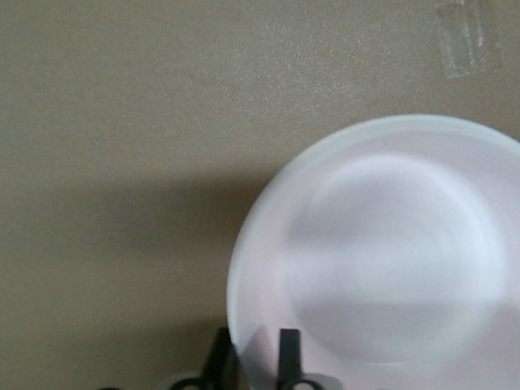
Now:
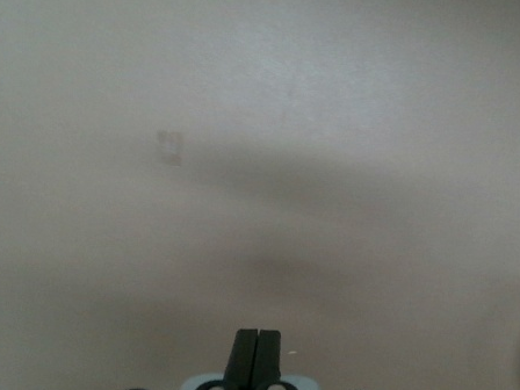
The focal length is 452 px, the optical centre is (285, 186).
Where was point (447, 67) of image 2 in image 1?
out of view
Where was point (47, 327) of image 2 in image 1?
out of view
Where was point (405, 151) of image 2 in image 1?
out of view
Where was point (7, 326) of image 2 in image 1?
out of view
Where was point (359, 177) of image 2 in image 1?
out of view
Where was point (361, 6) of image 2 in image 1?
out of view
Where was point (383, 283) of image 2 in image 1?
out of view
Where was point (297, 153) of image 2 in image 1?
out of view
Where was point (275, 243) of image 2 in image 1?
out of view
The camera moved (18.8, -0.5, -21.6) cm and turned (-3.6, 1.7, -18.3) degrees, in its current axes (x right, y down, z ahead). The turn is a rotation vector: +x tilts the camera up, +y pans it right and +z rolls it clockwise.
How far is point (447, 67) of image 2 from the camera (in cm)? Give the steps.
In image 1: out of view, so can't triangulate
Estimated depth ≈ 37.4 cm
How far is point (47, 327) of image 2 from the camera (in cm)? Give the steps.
In image 1: out of view, so can't triangulate
Estimated depth ≈ 42.5 cm
